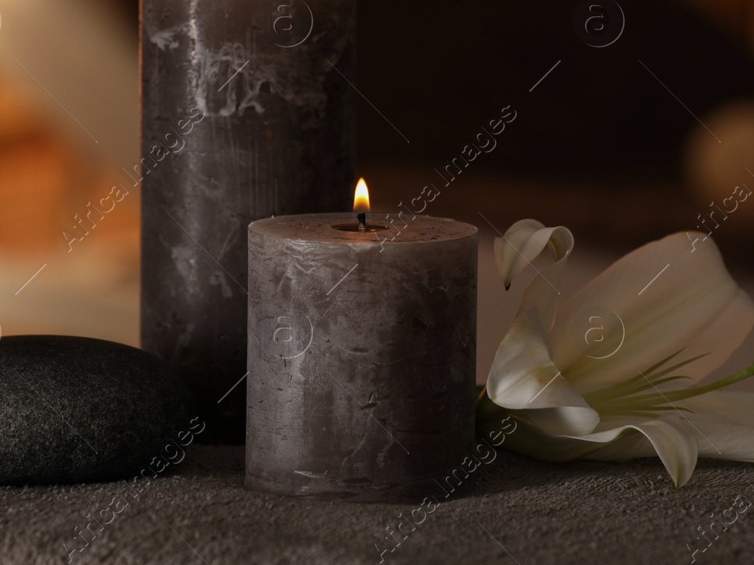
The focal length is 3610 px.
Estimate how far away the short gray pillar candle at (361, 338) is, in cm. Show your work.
Opposite edges: (349, 213), (349, 496)
Physical size ≈ 8.6 cm
Size in pixels = 496 − 213 = 283 px
Depth = focal length × physical size / size in pixels = 3610 × 8.6 / 283 = 109.7 cm
